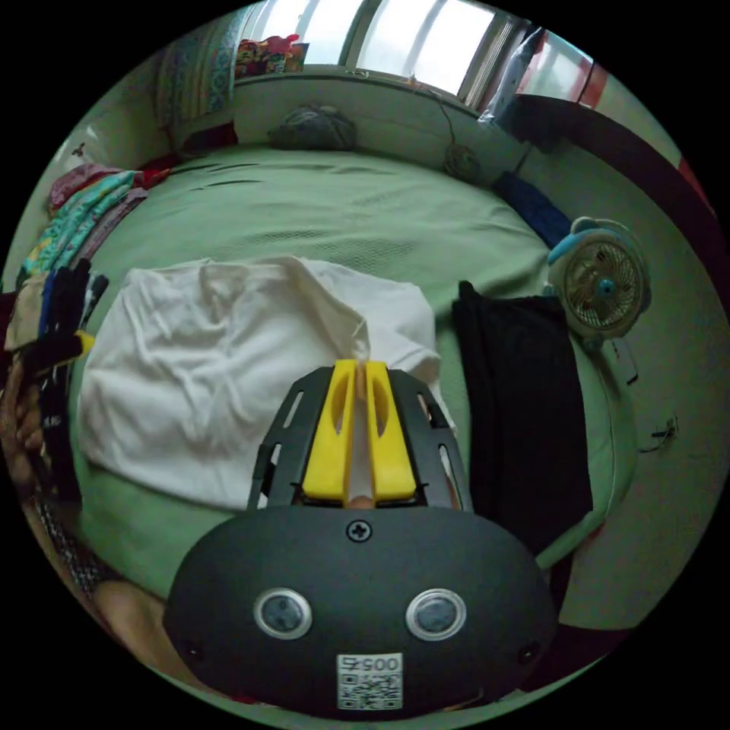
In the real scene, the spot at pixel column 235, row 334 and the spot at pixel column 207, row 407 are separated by 9 cm, point to point.
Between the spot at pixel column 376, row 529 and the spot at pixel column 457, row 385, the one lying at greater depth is the spot at pixel column 457, row 385.
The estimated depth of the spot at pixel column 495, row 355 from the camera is 26 cm.
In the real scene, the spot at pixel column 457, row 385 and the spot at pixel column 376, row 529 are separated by 24 cm, point to point.
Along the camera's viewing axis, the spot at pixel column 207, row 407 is 18 cm out.
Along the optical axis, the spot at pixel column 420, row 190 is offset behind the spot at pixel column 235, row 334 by 36 cm.
